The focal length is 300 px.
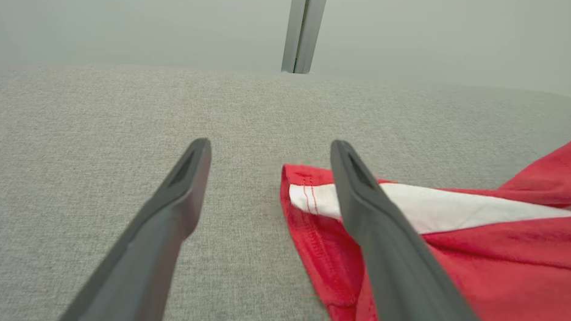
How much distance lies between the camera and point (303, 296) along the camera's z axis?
0.591ft

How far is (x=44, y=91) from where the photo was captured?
0.29 m

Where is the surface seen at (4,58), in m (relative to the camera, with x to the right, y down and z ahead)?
(-0.643, -0.231, 0.594)

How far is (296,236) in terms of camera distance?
7.97 inches

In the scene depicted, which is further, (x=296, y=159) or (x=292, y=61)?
(x=292, y=61)

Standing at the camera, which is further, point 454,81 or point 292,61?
point 454,81

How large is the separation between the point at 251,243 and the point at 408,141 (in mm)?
202

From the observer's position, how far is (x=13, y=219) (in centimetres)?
17.8

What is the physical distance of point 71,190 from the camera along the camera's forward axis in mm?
201

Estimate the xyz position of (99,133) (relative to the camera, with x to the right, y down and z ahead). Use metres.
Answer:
(-0.165, -0.024, 0.249)

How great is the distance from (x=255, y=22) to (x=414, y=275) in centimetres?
67.9

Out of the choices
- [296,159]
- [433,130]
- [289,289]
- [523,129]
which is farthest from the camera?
[523,129]

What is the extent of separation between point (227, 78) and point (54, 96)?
0.647ft

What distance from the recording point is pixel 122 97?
11.83 inches

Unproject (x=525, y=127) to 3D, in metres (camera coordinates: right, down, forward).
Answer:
(0.307, -0.043, 0.392)

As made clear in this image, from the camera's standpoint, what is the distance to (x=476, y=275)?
0.588 feet

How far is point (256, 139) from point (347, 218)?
0.644 ft

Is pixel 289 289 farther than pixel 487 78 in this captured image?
No

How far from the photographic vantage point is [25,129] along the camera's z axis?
0.24 meters

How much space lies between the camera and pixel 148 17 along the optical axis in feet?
1.96

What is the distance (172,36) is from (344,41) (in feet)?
1.34

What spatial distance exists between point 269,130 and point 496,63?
0.84m

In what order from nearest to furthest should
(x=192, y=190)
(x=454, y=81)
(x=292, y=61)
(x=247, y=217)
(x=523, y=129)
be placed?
(x=192, y=190) < (x=247, y=217) < (x=523, y=129) < (x=292, y=61) < (x=454, y=81)
